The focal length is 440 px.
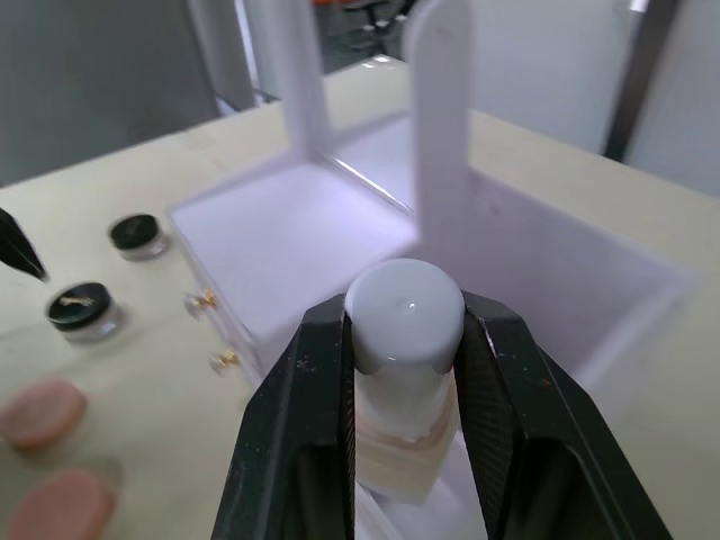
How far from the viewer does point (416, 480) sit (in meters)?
0.118

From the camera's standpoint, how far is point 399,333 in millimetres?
81

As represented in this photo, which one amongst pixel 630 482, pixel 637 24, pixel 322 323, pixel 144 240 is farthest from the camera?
pixel 637 24

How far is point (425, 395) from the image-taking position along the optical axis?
92mm

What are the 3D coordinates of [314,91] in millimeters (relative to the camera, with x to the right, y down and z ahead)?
(-35, -132, 336)

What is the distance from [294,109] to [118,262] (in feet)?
0.918

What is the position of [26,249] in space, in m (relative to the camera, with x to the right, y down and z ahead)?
(-0.180, -0.009, 0.235)

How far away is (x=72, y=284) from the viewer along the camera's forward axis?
0.458 metres

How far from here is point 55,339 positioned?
1.316 ft

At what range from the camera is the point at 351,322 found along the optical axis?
8.3 centimetres

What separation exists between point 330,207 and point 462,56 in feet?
0.463

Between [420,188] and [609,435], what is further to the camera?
[420,188]

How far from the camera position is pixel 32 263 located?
9.18 inches

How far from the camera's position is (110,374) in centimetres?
36.7

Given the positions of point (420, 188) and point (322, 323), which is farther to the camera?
point (420, 188)

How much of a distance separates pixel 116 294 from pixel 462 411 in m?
0.444

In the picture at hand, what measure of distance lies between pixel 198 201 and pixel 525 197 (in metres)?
0.234

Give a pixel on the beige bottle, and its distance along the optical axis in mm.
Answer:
(404, 372), 83 mm
